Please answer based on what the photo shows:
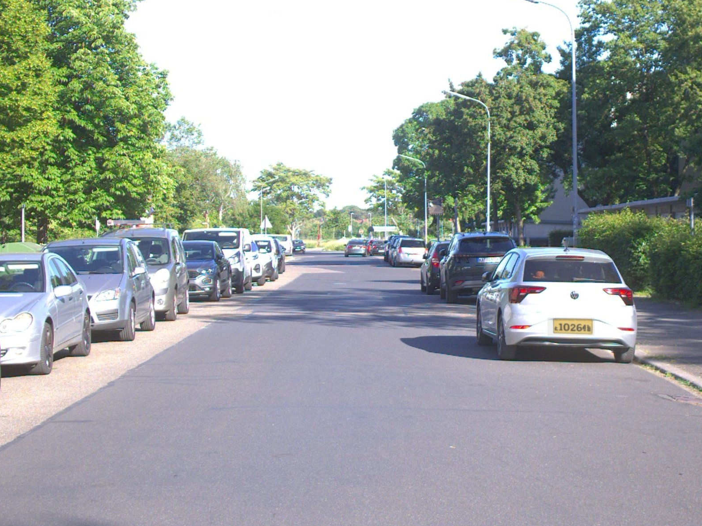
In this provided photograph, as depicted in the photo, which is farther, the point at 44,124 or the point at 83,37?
the point at 83,37

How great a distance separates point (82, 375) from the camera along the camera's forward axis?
17.5m

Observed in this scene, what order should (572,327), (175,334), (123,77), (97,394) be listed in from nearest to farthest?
1. (97,394)
2. (572,327)
3. (175,334)
4. (123,77)

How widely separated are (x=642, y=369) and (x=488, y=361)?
1.91 m

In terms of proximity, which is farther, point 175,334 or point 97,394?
point 175,334

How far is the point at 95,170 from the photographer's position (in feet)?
160

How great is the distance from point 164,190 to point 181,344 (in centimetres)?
2749

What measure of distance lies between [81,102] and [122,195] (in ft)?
10.5

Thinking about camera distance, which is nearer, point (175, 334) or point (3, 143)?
point (175, 334)

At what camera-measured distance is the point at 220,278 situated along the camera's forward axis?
37.7 meters

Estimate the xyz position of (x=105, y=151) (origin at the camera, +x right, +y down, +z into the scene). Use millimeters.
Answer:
(-8001, -3617, 49615)

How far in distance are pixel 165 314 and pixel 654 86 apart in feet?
189

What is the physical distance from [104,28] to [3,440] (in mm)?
37540

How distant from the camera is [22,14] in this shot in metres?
42.2

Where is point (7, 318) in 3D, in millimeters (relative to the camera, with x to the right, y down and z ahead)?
(-3856, 619, 17140)

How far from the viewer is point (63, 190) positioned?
51202 millimetres

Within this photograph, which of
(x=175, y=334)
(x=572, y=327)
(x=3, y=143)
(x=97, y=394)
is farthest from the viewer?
(x=3, y=143)

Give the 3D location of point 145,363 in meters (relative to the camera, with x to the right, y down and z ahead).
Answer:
(-2.51, 1.22, 18.65)

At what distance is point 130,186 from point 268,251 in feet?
20.2

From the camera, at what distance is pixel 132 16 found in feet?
157

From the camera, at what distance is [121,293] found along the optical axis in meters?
22.9

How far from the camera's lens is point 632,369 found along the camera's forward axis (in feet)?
60.7

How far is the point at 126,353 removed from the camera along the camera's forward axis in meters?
20.6
